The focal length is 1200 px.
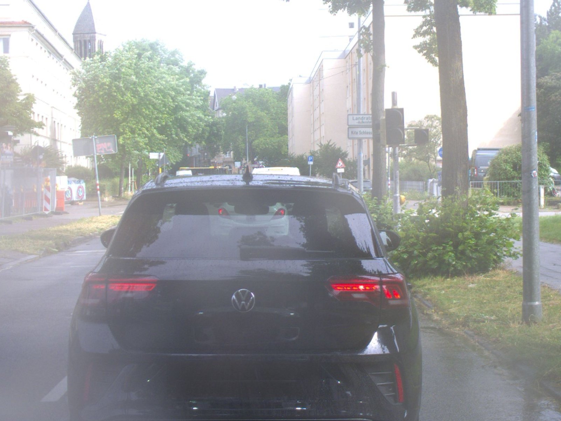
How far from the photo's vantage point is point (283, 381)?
5.38 meters

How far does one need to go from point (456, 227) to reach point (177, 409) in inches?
482

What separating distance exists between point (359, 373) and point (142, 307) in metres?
1.03

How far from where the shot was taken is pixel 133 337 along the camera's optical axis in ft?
18.0

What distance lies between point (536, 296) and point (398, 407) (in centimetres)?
931

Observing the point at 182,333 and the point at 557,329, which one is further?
the point at 557,329

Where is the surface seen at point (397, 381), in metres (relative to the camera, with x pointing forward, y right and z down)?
(5.54, 0.54, 0.78)

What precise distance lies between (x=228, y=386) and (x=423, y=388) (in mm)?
907

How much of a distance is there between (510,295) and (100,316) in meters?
9.77

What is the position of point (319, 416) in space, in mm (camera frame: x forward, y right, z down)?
(5389, 174, 918)

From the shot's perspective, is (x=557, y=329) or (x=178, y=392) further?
(x=557, y=329)

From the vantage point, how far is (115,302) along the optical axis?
551cm

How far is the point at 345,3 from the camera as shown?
28.4 metres

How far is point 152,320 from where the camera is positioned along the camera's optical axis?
5540 mm

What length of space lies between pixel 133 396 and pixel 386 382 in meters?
1.16

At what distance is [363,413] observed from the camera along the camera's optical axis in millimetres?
5416

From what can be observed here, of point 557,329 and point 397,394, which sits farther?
point 557,329

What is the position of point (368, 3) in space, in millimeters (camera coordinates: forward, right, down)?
(27939, 2045, -4789)

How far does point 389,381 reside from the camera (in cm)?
550

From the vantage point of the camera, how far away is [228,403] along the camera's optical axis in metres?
5.39

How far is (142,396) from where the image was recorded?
5505 mm
